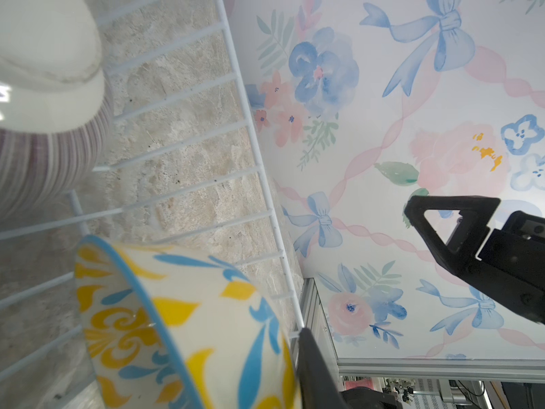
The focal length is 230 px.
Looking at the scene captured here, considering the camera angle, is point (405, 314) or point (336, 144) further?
point (405, 314)

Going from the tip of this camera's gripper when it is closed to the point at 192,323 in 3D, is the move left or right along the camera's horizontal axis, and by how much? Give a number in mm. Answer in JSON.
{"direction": "left", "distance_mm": 20}

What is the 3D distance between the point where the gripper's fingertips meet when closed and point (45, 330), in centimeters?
12.5

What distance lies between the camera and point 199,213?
10.01 inches

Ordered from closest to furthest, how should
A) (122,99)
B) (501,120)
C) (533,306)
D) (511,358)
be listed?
(533,306)
(122,99)
(501,120)
(511,358)

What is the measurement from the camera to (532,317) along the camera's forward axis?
145 mm

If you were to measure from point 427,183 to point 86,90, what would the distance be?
55.1cm

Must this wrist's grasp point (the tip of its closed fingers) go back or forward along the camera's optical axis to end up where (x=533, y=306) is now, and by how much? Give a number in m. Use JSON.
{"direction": "forward", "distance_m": 0.049}

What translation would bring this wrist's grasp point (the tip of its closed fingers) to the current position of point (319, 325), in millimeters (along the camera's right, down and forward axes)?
(119, 238, 484)

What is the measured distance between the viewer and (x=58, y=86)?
0.079 meters

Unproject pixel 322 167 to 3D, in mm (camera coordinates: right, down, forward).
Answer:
(117, -80, 533)

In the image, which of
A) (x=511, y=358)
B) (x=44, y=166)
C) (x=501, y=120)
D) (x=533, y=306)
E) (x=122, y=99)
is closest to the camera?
(x=44, y=166)

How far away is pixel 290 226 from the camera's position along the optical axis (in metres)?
0.604

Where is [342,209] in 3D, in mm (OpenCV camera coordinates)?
(170, 11, 547)

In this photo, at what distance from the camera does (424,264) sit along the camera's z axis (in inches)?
20.65

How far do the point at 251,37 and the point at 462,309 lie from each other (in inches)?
29.93

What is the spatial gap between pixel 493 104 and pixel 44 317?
24.89 inches

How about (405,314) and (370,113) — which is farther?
(405,314)

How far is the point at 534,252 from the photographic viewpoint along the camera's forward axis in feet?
0.515

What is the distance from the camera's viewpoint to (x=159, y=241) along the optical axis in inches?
7.85

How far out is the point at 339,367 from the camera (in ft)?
2.229

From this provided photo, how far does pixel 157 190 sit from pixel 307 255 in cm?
47.5

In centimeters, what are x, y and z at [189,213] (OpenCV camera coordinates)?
(-8.6, 0.9, 23.9)

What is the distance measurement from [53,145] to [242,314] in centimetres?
9.1

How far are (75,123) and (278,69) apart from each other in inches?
19.05

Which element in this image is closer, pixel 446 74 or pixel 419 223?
pixel 419 223

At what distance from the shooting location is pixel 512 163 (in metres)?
0.418
